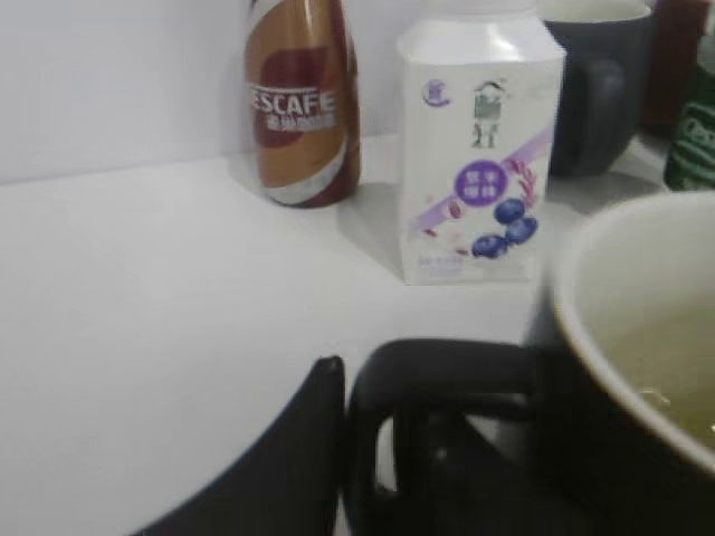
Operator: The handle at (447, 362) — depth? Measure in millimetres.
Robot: About 92 mm
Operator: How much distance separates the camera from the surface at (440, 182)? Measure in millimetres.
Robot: About 205 mm
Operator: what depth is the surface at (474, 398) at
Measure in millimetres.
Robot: About 87 mm
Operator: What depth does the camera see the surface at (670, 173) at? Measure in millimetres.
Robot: About 241 mm
